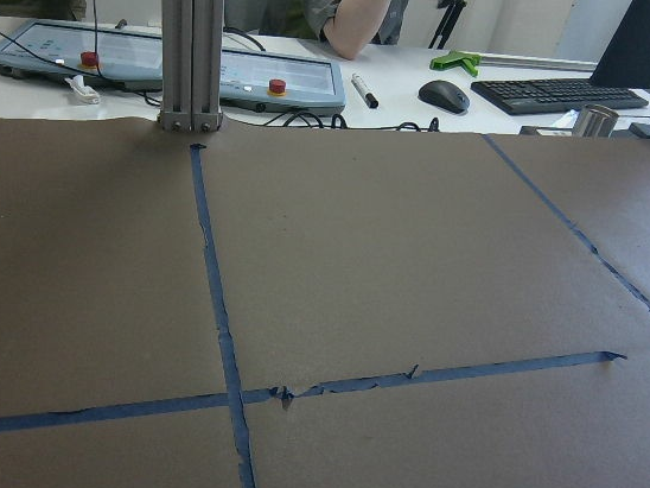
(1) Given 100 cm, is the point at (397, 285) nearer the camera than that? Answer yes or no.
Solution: Yes.
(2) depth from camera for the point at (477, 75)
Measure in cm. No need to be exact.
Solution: 132 cm.
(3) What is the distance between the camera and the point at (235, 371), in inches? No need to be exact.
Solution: 15 in.
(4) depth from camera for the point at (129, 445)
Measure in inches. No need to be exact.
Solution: 13 in.
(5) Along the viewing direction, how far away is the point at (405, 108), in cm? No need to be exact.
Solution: 108 cm.
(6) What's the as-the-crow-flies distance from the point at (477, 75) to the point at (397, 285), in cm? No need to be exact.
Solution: 98 cm.
